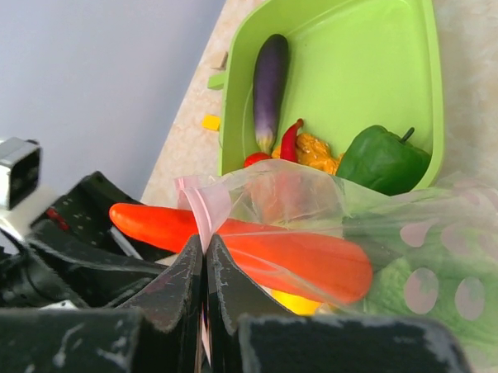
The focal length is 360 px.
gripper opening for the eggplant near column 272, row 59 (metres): 0.045
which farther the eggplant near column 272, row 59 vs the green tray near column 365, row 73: eggplant
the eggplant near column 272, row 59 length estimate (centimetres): 17.9
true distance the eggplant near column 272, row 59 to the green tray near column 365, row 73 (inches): 5.6
